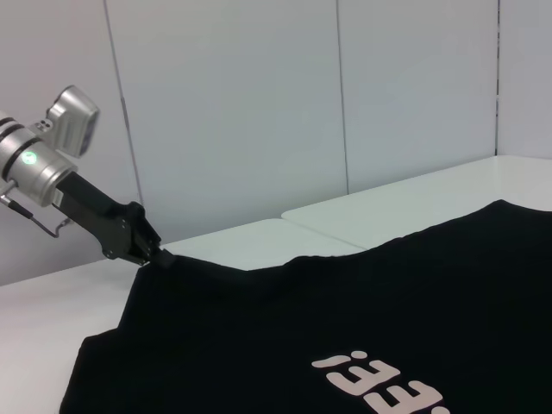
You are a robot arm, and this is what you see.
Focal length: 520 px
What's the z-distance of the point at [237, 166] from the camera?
0.915 m
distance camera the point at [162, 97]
0.835 m
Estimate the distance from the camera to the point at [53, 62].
0.757 m
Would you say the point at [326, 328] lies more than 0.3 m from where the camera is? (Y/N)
Y
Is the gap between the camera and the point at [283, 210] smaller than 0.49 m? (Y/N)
N
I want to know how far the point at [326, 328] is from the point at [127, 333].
0.194 m
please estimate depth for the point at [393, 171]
1.071 m
